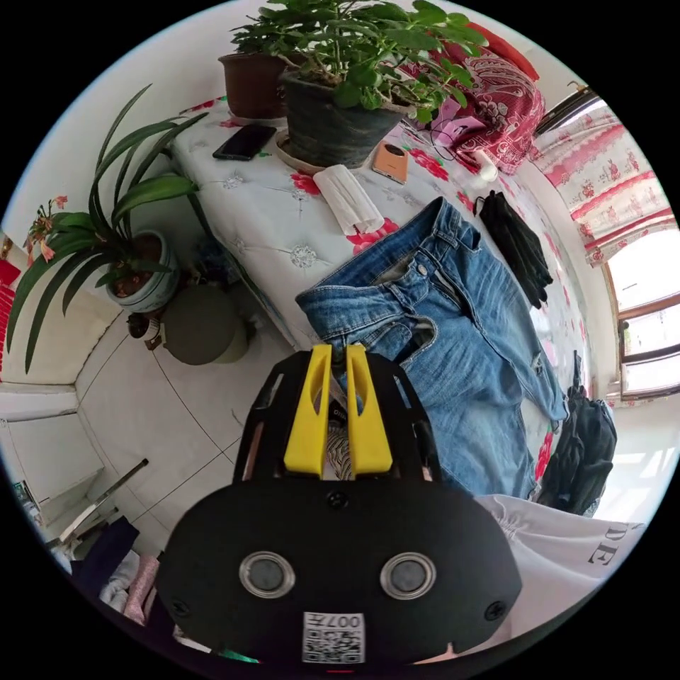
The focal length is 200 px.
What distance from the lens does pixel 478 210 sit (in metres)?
0.499

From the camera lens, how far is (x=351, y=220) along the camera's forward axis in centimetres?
29.0

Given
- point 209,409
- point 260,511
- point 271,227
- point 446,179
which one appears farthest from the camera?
point 209,409

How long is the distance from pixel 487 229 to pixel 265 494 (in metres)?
0.800

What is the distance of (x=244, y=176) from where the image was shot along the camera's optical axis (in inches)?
10.85

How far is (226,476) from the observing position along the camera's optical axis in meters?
0.979

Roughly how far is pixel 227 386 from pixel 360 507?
1261 millimetres

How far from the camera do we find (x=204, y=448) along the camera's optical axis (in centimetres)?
96.9

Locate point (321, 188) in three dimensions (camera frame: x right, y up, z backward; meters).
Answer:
(-0.038, 0.289, -0.302)

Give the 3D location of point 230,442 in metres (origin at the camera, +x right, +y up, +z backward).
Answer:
(-0.691, -0.601, -1.029)

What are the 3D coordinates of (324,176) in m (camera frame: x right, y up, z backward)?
(-0.035, 0.314, -0.294)

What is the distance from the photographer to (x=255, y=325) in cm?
115.6

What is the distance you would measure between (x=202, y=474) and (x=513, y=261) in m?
1.902

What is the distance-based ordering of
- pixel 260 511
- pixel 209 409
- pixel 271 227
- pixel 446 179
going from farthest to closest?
pixel 209 409 > pixel 446 179 > pixel 271 227 > pixel 260 511

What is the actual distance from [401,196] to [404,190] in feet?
0.108

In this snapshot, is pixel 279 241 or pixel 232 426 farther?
pixel 232 426

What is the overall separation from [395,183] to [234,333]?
0.745 meters

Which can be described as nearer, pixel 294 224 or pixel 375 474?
pixel 375 474

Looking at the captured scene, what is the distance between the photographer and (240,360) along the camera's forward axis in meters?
1.108

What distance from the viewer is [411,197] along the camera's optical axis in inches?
15.57

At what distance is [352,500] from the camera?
0.046 meters

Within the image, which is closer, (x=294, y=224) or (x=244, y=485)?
(x=244, y=485)

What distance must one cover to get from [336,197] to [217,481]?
60.65 inches
